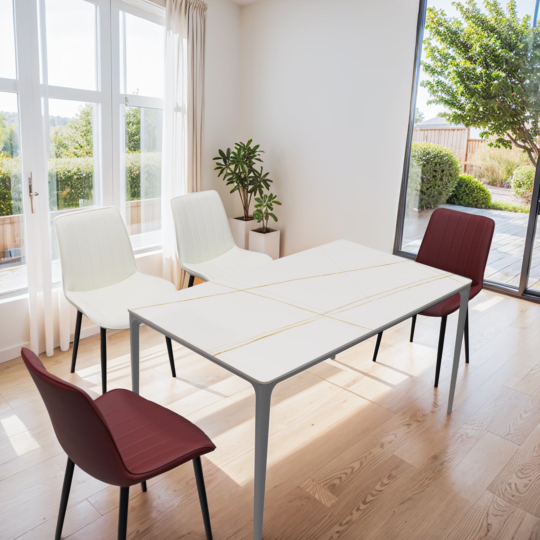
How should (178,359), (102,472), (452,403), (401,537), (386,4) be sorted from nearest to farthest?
(102,472) → (401,537) → (452,403) → (178,359) → (386,4)

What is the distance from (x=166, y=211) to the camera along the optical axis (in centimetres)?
408

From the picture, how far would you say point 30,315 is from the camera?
3.14 meters

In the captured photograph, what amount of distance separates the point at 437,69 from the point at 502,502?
10.9 feet

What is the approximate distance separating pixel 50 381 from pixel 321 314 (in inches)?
41.2

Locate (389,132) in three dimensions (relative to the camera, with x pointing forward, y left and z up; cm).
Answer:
(420, -98, 113)

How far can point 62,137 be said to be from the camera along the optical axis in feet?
10.8

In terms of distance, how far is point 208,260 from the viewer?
135 inches

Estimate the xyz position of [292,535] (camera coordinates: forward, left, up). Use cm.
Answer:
(182, -8, -95)

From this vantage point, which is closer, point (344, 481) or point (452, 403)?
point (344, 481)

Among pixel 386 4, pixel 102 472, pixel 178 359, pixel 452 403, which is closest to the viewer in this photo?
pixel 102 472

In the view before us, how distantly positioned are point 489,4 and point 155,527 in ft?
13.3

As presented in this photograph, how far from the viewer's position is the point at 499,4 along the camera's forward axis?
3.76 metres

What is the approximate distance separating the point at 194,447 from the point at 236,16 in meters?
4.23

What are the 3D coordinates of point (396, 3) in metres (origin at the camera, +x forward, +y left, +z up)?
(3.95, -0.98, 2.06)

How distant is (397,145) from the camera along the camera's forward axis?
4223 mm

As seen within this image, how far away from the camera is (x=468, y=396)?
2748 mm

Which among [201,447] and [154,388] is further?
[154,388]

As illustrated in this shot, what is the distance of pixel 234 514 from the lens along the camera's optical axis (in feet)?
6.25

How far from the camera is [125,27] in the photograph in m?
3.60

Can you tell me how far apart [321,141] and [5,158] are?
2551 millimetres

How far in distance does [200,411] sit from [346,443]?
0.75m

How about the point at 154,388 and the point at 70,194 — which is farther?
the point at 70,194
